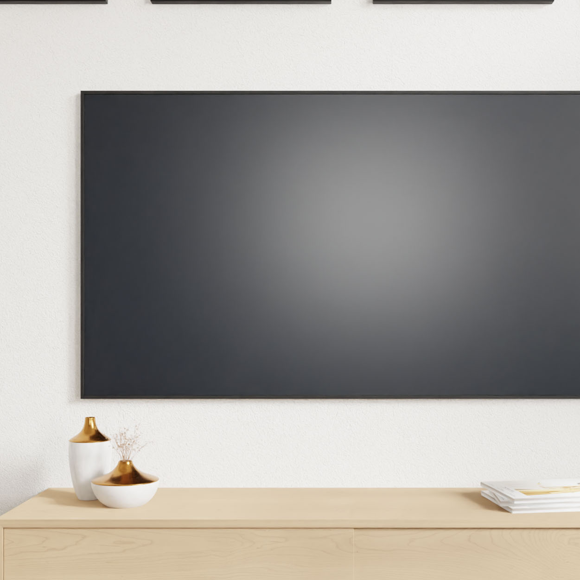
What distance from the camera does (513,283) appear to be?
199 centimetres

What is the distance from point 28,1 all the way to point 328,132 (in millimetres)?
950

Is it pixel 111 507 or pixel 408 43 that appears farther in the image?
pixel 408 43

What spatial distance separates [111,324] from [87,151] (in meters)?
0.51

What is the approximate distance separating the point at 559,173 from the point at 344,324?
0.76 meters

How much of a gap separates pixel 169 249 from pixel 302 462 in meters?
0.73

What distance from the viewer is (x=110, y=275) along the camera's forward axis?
207 cm

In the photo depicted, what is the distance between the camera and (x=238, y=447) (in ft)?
6.65

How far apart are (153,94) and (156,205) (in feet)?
1.05

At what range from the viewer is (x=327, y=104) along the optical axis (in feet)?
6.79

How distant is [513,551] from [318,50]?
148cm

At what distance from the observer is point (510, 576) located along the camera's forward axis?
1.57m

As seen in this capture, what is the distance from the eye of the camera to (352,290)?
203cm

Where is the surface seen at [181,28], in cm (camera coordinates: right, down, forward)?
(-31, -75, 212)

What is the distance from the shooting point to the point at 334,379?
201cm

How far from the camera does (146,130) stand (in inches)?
82.4

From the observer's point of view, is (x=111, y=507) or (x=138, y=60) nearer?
(x=111, y=507)

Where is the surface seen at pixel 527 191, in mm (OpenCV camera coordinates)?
(691, -286, 2013)

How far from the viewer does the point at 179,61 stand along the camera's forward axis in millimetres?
2112

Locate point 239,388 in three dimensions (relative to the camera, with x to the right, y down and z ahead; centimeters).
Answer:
(-14, 29, 202)
